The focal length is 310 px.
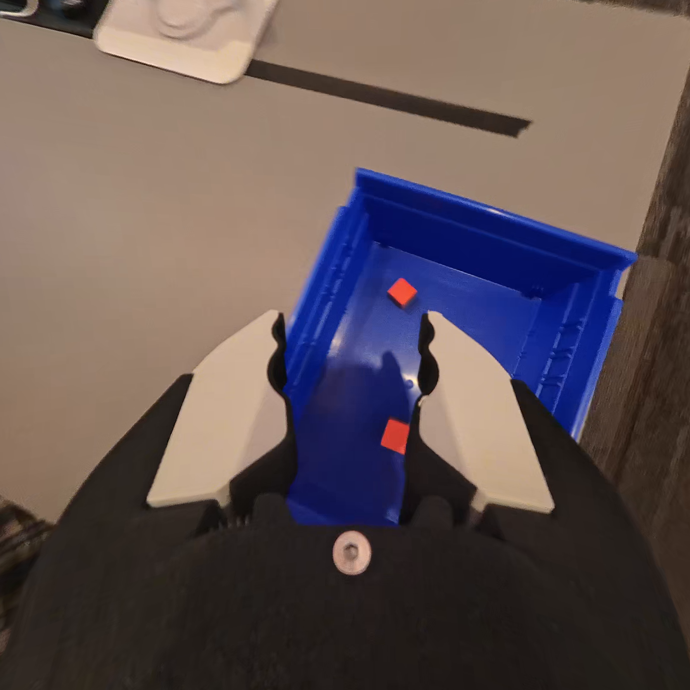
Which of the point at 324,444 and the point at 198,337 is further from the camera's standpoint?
the point at 198,337

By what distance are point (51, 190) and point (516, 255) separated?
0.561m

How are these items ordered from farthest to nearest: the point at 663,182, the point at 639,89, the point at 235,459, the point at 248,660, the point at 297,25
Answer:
the point at 663,182 → the point at 297,25 → the point at 639,89 → the point at 235,459 → the point at 248,660

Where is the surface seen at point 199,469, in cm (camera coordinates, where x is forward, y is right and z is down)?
(6.7, -3.0, 2.6)

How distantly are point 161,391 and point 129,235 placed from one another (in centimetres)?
19.7

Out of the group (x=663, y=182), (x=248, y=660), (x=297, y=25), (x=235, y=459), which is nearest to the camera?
(x=248, y=660)

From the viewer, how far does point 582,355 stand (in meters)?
0.220

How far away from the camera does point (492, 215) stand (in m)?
0.227

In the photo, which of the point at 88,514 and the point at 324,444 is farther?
the point at 324,444

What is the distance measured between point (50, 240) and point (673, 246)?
154.2 centimetres

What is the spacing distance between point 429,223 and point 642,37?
343 millimetres

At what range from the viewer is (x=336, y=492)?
320 mm

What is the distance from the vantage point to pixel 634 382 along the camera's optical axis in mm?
939

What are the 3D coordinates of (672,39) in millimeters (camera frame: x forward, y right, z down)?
(315, 353, -329)

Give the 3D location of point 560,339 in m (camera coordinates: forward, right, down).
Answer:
(0.253, 0.180, -0.005)

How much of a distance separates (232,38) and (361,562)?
1.850ft

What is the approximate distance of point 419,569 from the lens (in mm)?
48

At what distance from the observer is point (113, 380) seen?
0.371 meters

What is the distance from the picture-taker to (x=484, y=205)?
225 millimetres

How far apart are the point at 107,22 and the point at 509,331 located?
655 millimetres

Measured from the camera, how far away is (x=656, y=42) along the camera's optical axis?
12.50 inches

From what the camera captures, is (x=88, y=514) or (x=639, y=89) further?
(x=639, y=89)

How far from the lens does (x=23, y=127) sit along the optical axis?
16.91 inches
